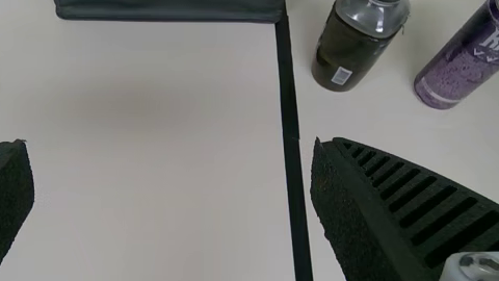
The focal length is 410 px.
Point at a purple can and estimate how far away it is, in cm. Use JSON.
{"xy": [476, 57], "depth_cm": 40.1}
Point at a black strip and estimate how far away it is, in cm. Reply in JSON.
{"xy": [293, 168], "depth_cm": 45.8}
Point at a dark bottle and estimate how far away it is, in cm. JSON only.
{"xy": [362, 31], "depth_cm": 39.4}
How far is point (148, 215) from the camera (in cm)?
43.2
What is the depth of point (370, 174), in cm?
9.7
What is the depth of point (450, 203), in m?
0.08
